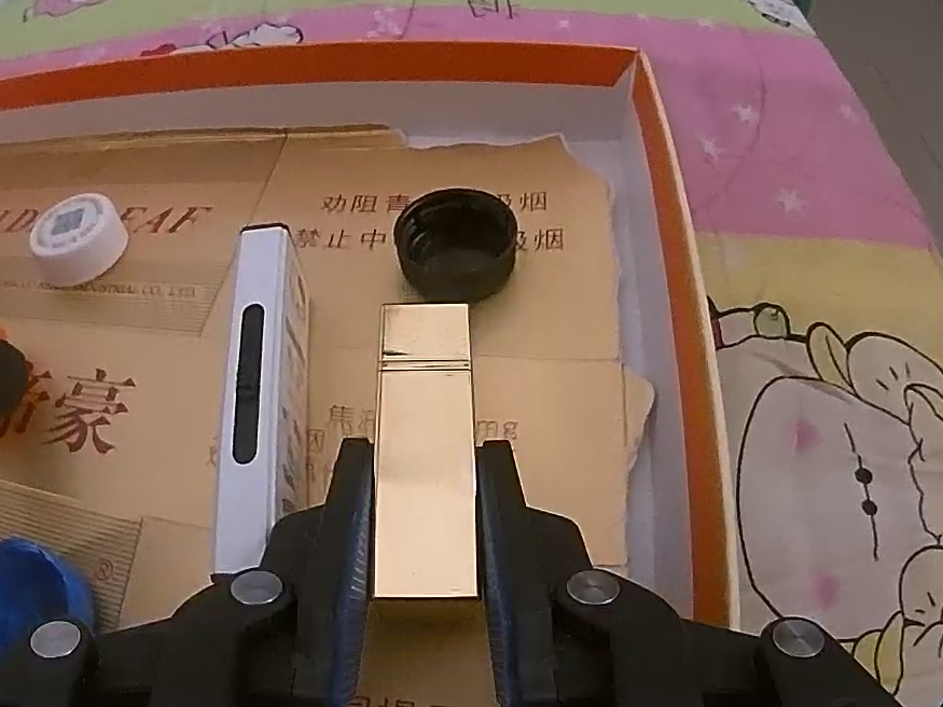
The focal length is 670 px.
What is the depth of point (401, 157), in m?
0.199
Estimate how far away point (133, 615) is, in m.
0.116
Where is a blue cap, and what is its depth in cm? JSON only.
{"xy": [21, 586], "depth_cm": 11.2}
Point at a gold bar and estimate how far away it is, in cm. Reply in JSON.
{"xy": [421, 534], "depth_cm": 10.6}
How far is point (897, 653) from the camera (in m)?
0.098
